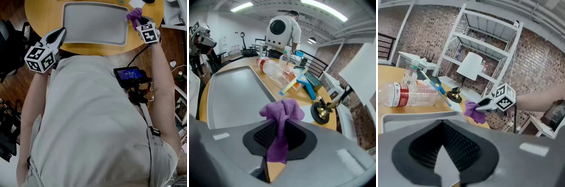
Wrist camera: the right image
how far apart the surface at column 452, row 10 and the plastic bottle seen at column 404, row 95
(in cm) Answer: 249.7
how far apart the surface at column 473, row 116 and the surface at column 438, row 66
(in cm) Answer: 115.6
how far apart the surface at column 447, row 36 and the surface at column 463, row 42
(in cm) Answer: 57.3
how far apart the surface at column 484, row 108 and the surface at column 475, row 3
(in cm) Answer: 244.2
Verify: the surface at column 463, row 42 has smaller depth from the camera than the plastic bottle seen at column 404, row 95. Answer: nope
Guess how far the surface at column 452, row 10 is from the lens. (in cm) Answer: 160.2
